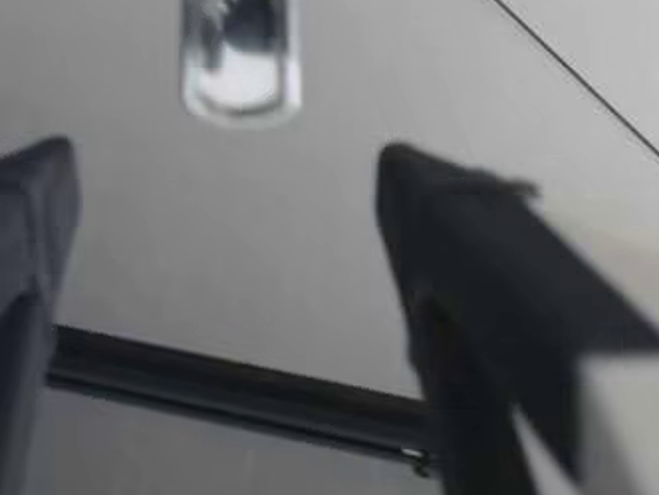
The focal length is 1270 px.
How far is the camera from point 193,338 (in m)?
0.67

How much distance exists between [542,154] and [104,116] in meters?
0.26

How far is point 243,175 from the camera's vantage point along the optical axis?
714 millimetres

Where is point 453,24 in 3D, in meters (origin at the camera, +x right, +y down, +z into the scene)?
(0.076, -0.137, 0.781)

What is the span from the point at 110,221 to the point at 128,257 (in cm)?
2.4

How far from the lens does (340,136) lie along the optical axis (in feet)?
2.41

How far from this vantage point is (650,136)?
76.7cm

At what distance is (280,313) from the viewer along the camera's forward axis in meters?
0.68

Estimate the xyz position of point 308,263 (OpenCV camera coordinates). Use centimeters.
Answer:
(-1.2, 0.9, 69.8)

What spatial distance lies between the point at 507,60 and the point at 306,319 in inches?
8.43

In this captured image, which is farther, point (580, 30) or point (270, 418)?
point (580, 30)

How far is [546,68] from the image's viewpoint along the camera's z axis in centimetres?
77.6

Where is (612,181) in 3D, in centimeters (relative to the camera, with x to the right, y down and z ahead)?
(16.4, -3.8, 74.9)

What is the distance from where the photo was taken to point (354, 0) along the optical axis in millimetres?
776

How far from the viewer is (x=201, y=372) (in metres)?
0.63

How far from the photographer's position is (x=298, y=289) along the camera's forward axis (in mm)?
691

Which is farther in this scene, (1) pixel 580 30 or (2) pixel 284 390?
(1) pixel 580 30

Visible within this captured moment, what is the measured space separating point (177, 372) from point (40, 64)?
0.21 metres

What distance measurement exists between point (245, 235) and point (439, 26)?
19.0 cm

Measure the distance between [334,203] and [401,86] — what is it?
0.09 meters
